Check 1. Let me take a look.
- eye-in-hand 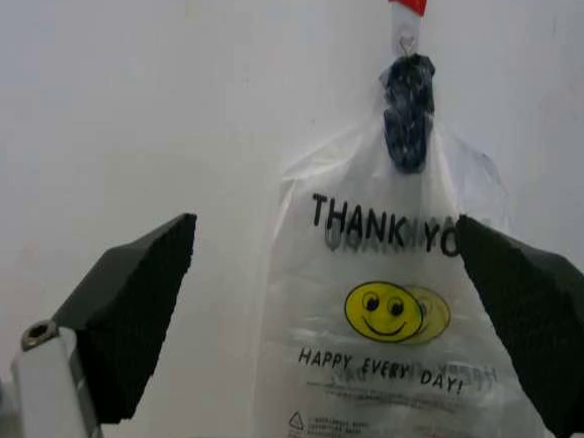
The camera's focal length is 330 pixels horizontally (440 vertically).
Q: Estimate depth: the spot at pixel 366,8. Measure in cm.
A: Approx. 44 centimeters
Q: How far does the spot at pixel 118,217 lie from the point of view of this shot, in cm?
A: Approx. 38 centimeters
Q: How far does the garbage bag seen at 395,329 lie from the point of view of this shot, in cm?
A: Approx. 44 centimeters
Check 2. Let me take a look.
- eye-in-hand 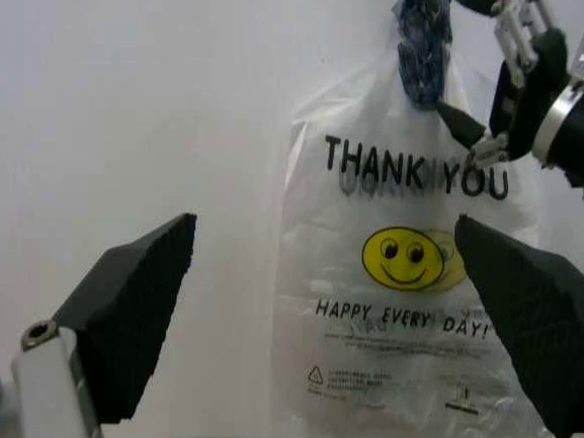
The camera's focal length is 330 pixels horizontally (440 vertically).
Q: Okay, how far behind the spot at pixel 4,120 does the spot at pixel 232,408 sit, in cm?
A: Approx. 9 centimeters
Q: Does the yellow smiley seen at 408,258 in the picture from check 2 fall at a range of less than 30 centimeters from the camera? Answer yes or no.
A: No
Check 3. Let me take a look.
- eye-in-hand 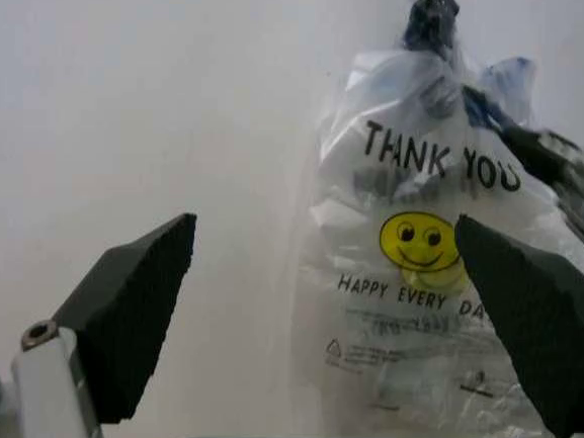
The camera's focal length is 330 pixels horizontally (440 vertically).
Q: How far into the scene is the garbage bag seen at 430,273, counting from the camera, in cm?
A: Approx. 43 centimeters
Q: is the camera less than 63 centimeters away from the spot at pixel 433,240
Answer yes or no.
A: Yes
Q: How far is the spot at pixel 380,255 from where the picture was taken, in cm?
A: Approx. 42 centimeters
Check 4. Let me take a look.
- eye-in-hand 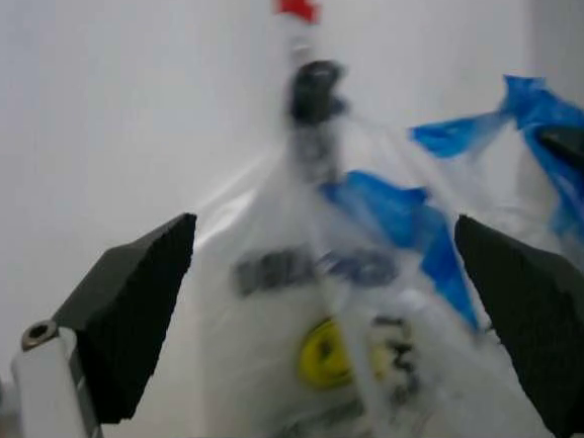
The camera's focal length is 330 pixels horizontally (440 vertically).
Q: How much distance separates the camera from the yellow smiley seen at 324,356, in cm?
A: Approx. 39 centimeters
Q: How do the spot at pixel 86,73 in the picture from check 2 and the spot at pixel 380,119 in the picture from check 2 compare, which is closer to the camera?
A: The spot at pixel 86,73 in the picture from check 2
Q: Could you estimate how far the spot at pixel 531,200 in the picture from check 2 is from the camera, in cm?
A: Approx. 40 centimeters
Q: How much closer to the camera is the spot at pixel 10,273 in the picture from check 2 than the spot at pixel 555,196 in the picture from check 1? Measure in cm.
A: 19 centimeters
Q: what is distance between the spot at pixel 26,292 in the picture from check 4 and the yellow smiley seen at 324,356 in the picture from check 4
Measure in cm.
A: Approx. 30 centimeters
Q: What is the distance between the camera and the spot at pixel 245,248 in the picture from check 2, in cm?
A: Approx. 41 centimeters
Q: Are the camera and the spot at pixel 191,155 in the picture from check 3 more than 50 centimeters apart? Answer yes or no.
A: No
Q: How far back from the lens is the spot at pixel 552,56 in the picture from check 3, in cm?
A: Approx. 49 centimeters
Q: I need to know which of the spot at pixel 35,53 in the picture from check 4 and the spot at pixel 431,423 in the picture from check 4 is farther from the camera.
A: The spot at pixel 431,423 in the picture from check 4
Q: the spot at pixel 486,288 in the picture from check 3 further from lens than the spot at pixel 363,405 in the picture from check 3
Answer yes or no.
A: No
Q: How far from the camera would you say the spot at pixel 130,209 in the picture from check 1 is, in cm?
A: Approx. 39 centimeters
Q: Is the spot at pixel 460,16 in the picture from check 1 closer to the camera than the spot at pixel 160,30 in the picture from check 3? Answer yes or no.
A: No
